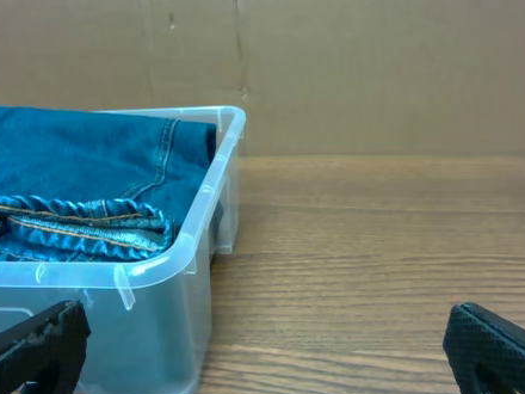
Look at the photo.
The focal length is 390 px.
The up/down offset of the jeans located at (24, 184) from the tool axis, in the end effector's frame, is 5.0 cm down.
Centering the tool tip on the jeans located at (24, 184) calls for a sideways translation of 18.4 cm to the left.
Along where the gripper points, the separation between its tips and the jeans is 19.1 cm.
